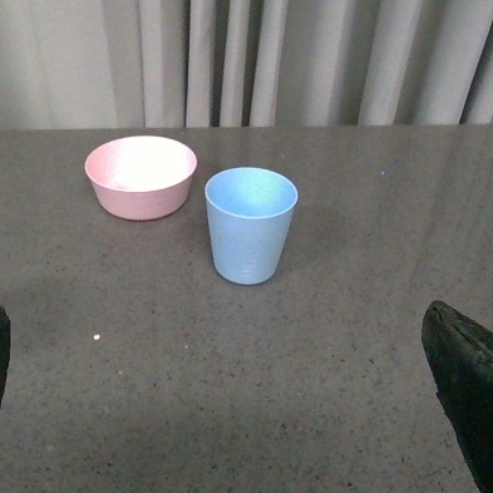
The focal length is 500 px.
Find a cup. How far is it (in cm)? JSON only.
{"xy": [250, 200], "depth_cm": 45.6}
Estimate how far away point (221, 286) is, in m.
0.43
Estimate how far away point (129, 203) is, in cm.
49.8
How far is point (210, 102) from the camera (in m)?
0.69
